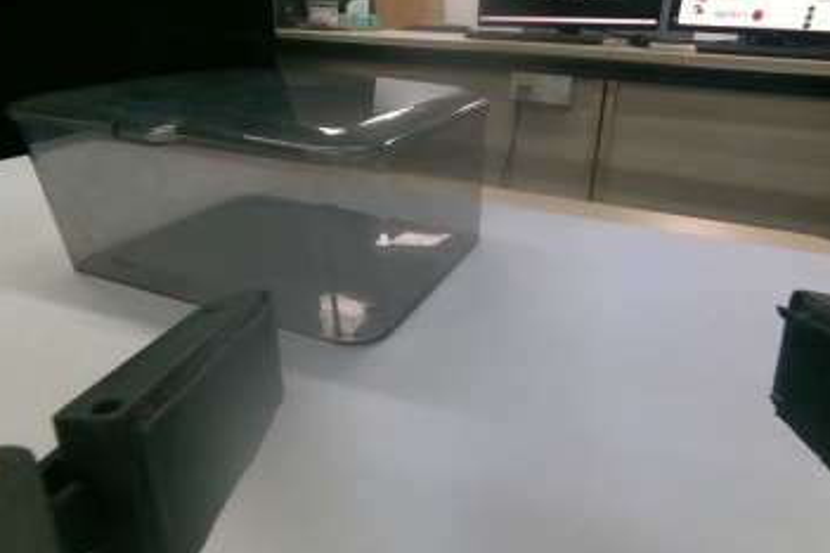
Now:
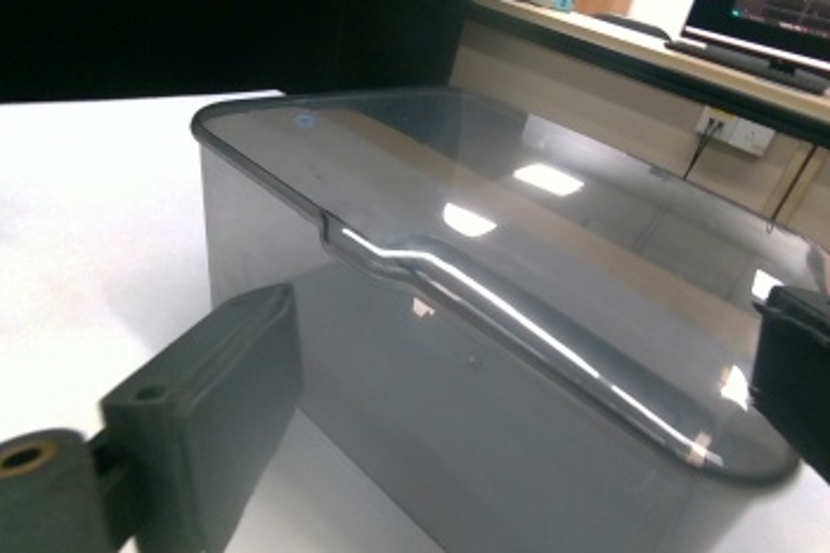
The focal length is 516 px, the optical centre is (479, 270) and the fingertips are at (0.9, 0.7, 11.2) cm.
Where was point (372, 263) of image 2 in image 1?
[152, 141]
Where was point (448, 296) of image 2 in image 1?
[200, 140]
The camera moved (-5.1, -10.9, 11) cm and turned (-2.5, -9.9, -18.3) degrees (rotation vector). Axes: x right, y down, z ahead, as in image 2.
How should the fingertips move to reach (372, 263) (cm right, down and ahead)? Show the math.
In image 1: (152, 141)
Lens distortion: small
Corrected for the turn = (152, 141) rotated by (2.5, 9.9, 18.3) degrees = (315, 52)
Shift in y = 52 - 263 = -211 px
Pixels from centre = 52 - 270 = -218 px
Depth = (focal length × move down - pixels from centre × move ahead) / shift = (516 × (-10.9) - (-218) × 11) / (-211) = (-5624.4 - (-2398)) / (-211) = -3226.4 / (-211) = 15.3 cm
Right of the camera = (x - centre x) × depth / focal length = (372 - 479) × 15.3 / 516 = -3.2 cm
Down from the camera = (y - centre y) × depth / focal length = (263 - 270) × 15.3 / 516 = -0.2 cm
Offset = (right, down, depth) - fingertips = (-3.2, -0.2, 15.3) - (0.9, 0.7, 11.2) = (-4.1, -0.9, 4.1) cm
Would closing now pinch that exact spot? no
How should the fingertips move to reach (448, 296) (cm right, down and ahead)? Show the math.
In image 1: (200, 140)
Lens distortion: small
Corrected for the turn = (200, 140) rotated by (2.5, 9.9, 18.3) degrees = (356, 62)
Shift in y = 62 - 296 = -234 px
Pixels from centre = 62 - 270 = -208 px
Depth = (focal length × move down - pixels from centre × move ahead) / shift = (516 × (-10.9) - (-208) × 11) / (-234) = (-5624.4 - (-2288)) / (-234) = -3336.4 / (-234) = 14.3 cm
Right of the camera = (x - centre x) × depth / focal length = (448 - 479) × 14.3 / 516 = -0.9 cm
Down from the camera = (y - centre y) × depth / focal length = (296 - 270) × 14.3 / 516 = 0.7 cm
Offset = (right, down, depth) - fingertips = (-0.9, 0.7, 14.3) - (0.9, 0.7, 11.2) = (-1.8, 0.0, 3.1) cm
Would closing now pinch that exact spot? no
